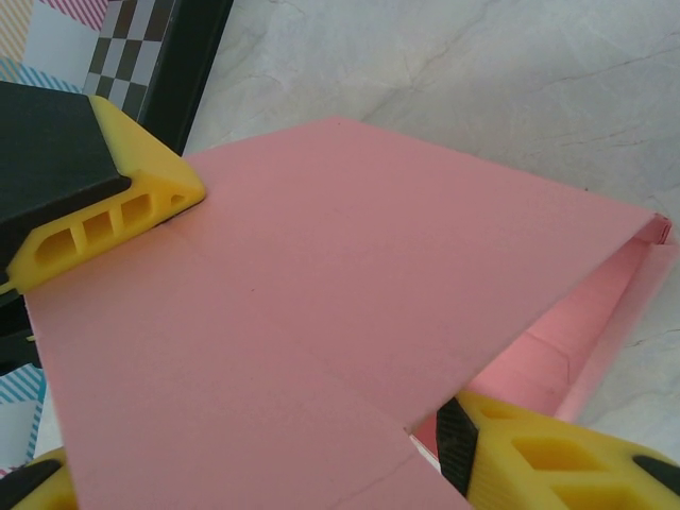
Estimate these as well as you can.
[INFO] the pink paper box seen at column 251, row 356 up/down offset (gripper frame) (cm; use signs: + is up): 2.1
[INFO] required lateral move for the pink paper box: left
